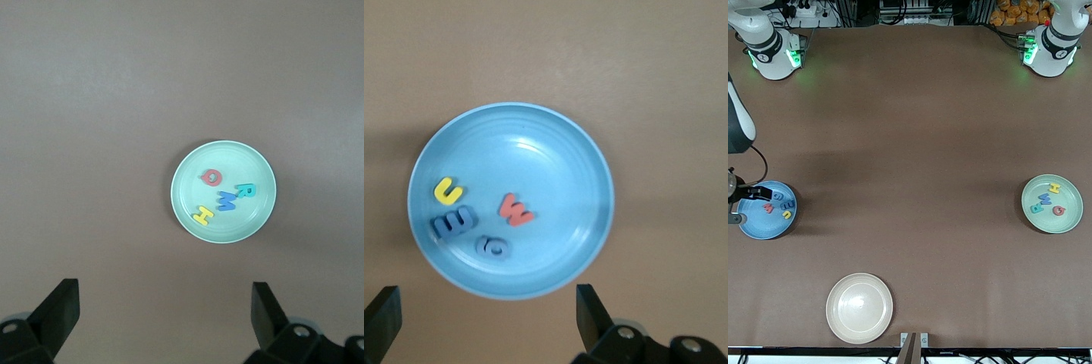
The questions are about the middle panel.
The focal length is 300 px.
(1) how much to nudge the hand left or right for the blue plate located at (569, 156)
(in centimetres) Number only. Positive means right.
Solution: 7.1
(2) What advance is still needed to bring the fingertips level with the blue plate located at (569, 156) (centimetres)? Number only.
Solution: 13.5
